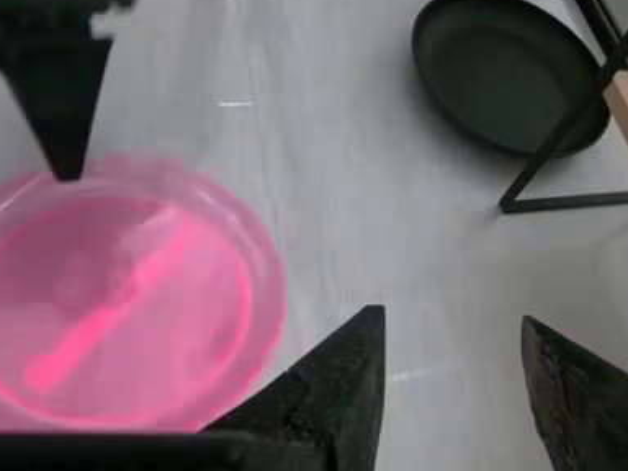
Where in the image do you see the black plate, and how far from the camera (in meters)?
(506, 69), 0.475 meters

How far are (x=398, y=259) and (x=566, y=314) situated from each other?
134 millimetres

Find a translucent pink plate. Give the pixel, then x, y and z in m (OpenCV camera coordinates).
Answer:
[98,290], at (-0.122, 0.032, 0.329)

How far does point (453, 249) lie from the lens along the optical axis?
38.2 centimetres

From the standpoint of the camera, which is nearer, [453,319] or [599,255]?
[453,319]

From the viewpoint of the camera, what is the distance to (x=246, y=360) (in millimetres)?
322

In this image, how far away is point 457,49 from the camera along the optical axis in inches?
18.58

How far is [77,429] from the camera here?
29.3 centimetres

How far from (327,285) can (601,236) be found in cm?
23.7

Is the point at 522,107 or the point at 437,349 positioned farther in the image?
the point at 522,107

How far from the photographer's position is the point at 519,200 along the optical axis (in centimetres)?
41.1

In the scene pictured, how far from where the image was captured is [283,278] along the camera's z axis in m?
0.35

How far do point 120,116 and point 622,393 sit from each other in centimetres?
37.9

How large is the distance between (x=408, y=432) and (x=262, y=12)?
0.35 meters

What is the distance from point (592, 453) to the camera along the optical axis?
69 mm

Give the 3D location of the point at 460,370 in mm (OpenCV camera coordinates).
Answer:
(97, 89, 340)

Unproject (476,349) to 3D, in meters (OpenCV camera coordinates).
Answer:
(0.111, 0.077, 0.349)

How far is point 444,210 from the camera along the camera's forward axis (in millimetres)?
397

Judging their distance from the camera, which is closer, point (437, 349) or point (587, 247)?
point (437, 349)
